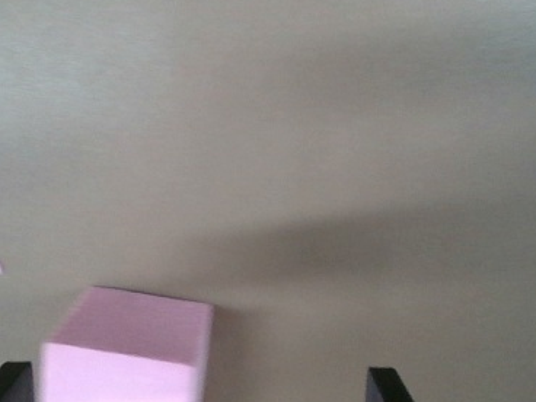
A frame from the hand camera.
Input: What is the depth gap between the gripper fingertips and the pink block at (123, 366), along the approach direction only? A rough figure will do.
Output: 6 cm more.
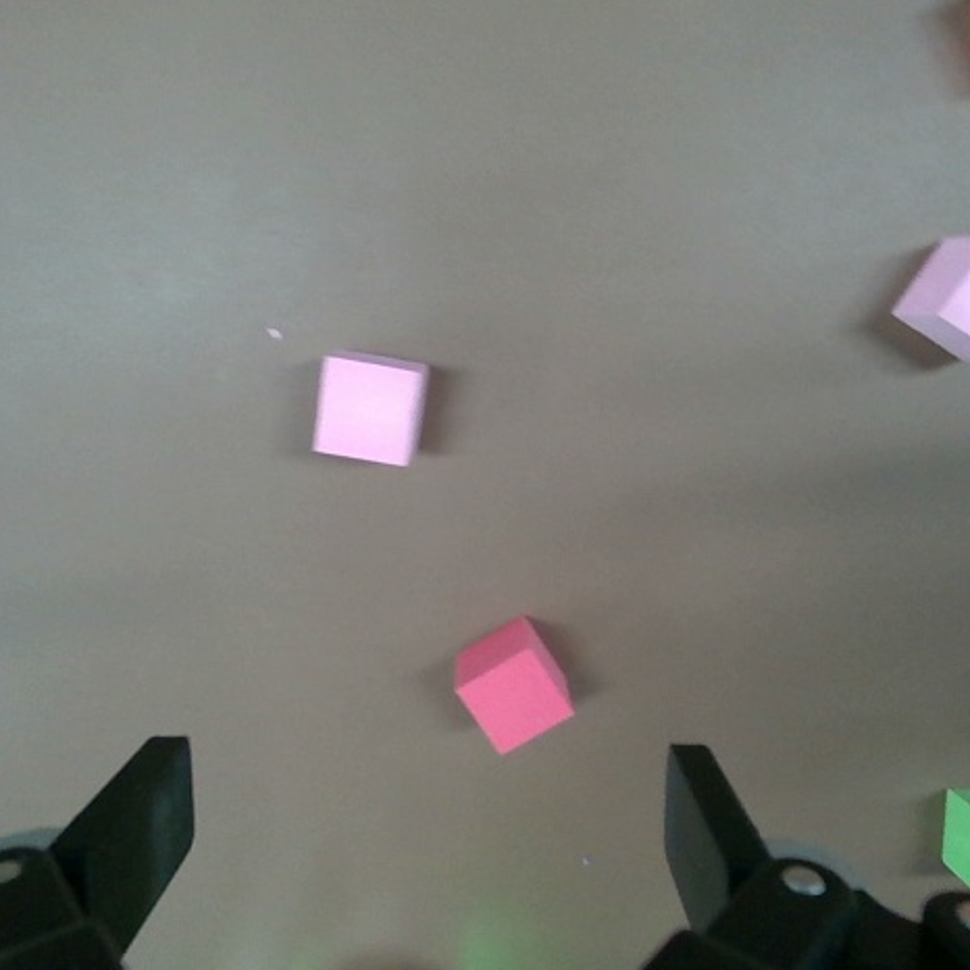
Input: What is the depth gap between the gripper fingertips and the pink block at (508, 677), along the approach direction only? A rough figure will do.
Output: 38 cm more.
